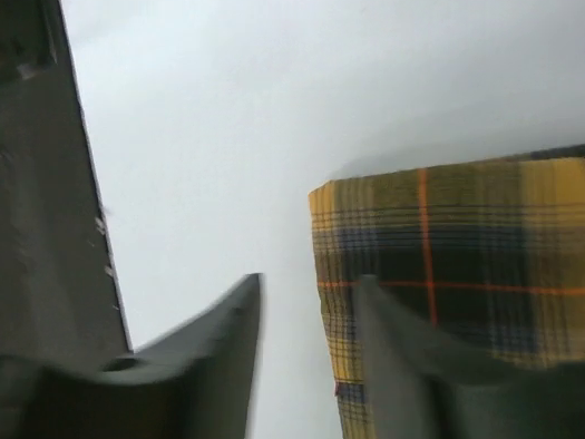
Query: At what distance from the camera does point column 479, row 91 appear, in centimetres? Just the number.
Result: 21.8
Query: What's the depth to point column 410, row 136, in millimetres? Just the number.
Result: 228
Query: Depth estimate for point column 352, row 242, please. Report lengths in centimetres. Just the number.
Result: 20.5
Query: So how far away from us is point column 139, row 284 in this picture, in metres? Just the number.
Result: 0.277
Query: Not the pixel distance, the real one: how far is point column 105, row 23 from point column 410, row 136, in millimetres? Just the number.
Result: 199
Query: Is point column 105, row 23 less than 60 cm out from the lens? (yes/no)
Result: yes
